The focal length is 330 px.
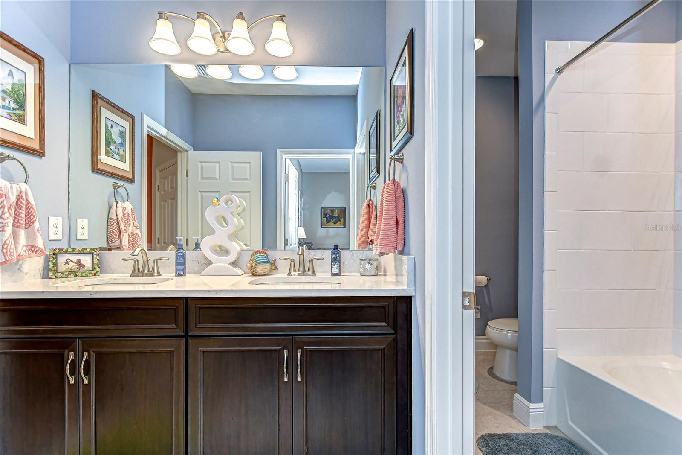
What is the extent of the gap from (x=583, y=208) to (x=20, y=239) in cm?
270

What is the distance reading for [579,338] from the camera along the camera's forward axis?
67.9 inches

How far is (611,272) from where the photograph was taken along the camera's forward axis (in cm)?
173

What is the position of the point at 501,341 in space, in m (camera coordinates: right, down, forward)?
(1.07, 0.76, 2.22)

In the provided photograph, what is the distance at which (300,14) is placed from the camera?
196cm

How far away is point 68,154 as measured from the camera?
1.83 m

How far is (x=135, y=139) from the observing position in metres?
1.94

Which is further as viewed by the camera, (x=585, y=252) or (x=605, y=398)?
(x=585, y=252)

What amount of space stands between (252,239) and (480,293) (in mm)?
2018

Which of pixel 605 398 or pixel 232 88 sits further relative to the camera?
pixel 232 88

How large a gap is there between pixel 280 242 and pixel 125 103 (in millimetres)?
1199

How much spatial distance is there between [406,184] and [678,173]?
1.36 metres

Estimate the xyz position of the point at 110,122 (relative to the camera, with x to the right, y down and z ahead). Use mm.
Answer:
(-1318, -597, 1906)

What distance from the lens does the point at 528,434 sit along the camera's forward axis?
166 cm

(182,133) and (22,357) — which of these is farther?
(182,133)

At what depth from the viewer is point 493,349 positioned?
9.36ft

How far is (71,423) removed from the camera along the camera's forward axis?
4.28 feet

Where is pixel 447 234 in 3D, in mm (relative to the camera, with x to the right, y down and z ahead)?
(355, 23, 1113)

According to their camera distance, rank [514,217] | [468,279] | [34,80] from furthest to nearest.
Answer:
[514,217]
[34,80]
[468,279]

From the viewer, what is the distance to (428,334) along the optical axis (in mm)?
1166

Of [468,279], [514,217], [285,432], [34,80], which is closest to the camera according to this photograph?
[468,279]

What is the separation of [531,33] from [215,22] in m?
1.70

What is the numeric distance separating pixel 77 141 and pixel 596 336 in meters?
2.97
